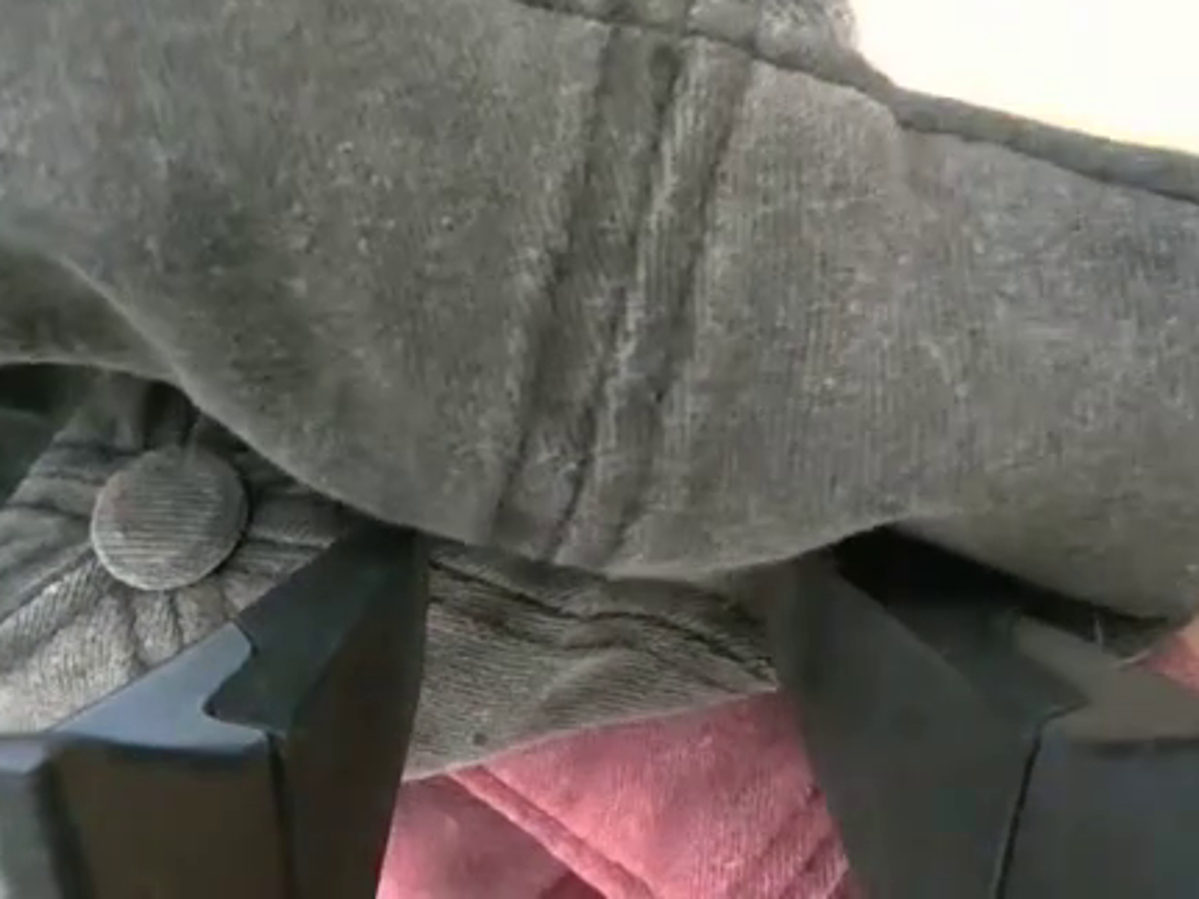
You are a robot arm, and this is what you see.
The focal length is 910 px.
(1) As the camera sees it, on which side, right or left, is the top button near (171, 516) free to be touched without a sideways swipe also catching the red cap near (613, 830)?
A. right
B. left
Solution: B
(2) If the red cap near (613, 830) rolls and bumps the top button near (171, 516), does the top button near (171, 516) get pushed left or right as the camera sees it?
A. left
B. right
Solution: A
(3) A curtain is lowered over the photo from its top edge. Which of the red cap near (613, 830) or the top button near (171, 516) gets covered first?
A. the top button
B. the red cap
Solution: A
